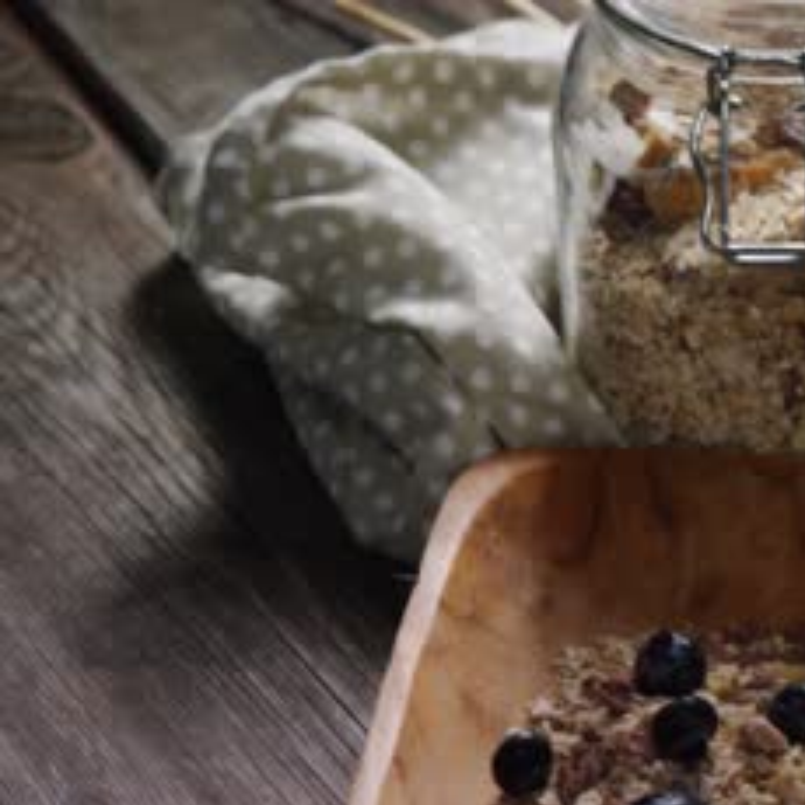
(1) please estimate depth for the metal clasp on jar at x=726, y=162
Solution: ~1035 mm
(2) In this image, is the polka dot cloth at x=393, y=260 over 740 mm away from the camera?
Solution: yes
(3) i need the depth for point x=138, y=397
Solution: ~1141 mm
(4) Work out how far point x=96, y=600 is from the camera's viewpoint.
Solution: ~1080 mm
(5) What's the range from the camera to point x=771, y=397?
Solution: ~1070 mm
